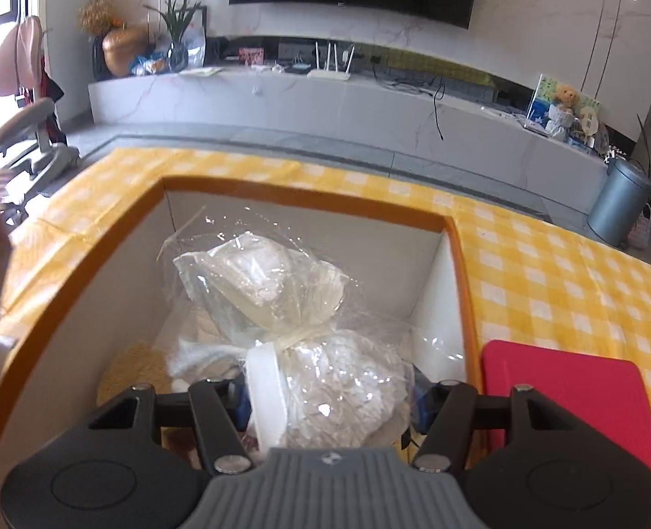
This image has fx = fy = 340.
**What depth would a depth sensor at the camera report for pixel 78,348?**
0.15 m

**What depth would a depth sensor at the camera report for pixel 124,122?**
1.72 m

**What depth would a depth sensor at the camera report for pixel 369,248?**
0.23 m

**What depth would a depth sensor at the camera report for the open box located at 303,195?**
0.22 m

**What depth would a depth sensor at the camera report for pixel 260,92?**
1.47 m

